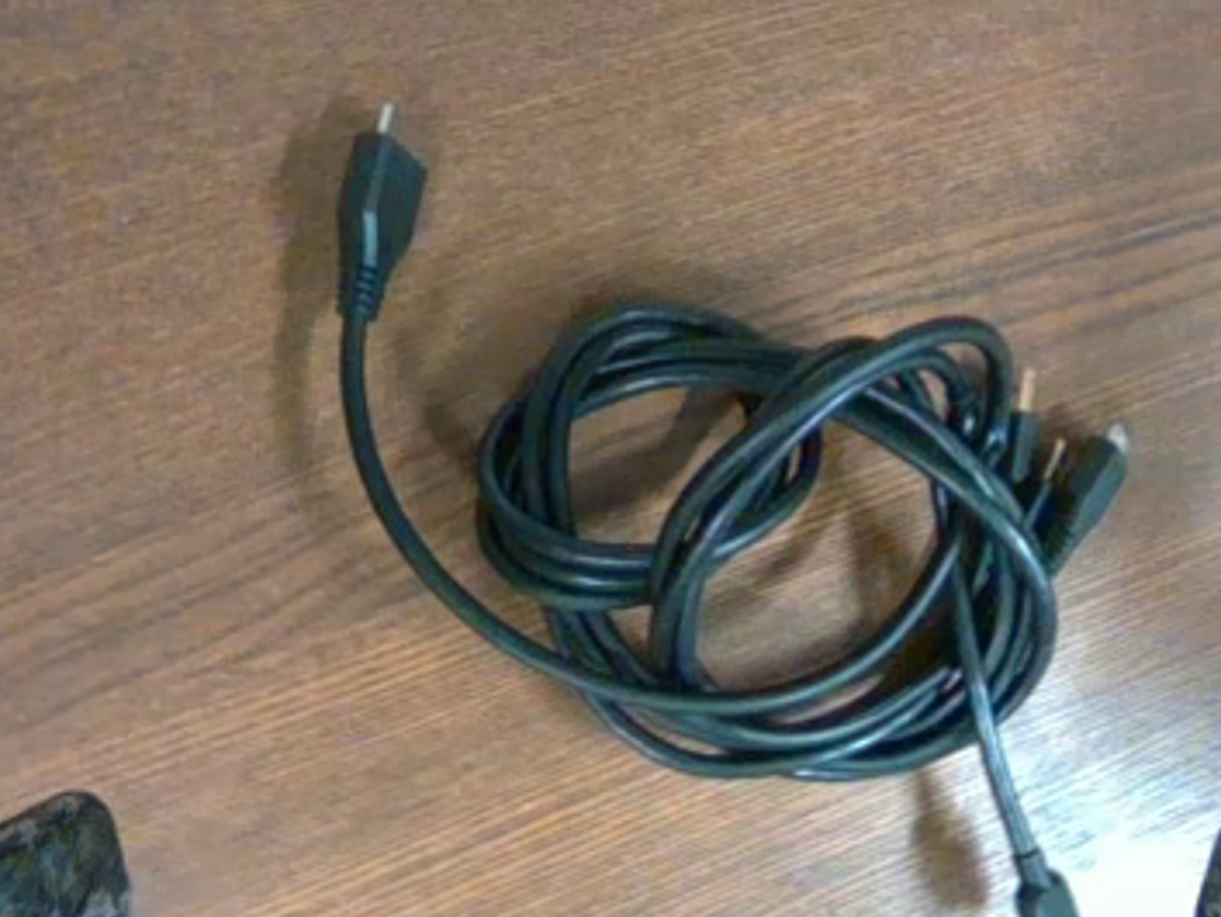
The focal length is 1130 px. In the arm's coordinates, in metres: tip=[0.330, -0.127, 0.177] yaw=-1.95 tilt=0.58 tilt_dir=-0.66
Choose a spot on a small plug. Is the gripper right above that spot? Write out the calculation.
Small plug: pixel (385, 178)
Where the gripper would land: (545, 683)
Error right in the picture ≈ -0.041 m
Error up in the picture ≈ 0.120 m
Picture right, in the arm's axes = (cos(yaw), sin(yaw)) = (cos(-1.95), sin(-1.95)) = (-0.370, -0.929)
Picture up, in the arm's axes = (-sin(yaw), cos(yaw)) = (0.929, -0.370)
Move = error right × picture right + error up × picture up = -0.041 × (-0.370, -0.929) + 0.120 × (0.929, -0.370) = (0.127, -0.006) m
Target = tip + move = (0.330, -0.127) + (0.127, -0.006) = (0.457, -0.133) m
Length of the move = √(0.127² + (-0.006)²) = 0.127 m
Lined up (within 0.02 m)? 0.127 ≥ 0.02, so no
